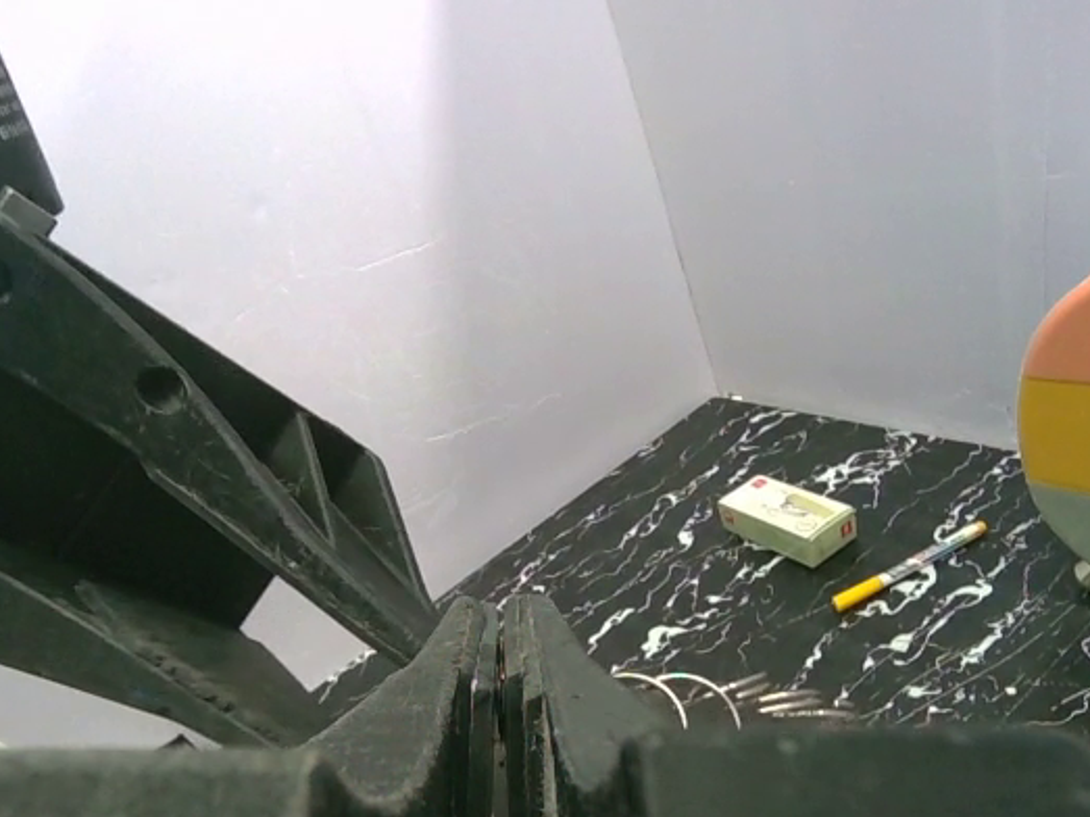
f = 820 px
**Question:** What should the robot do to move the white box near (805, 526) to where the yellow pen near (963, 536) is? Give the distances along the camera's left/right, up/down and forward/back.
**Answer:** Right: 115 mm; down: 8 mm; back: 37 mm

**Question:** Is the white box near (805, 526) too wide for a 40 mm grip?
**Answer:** Yes

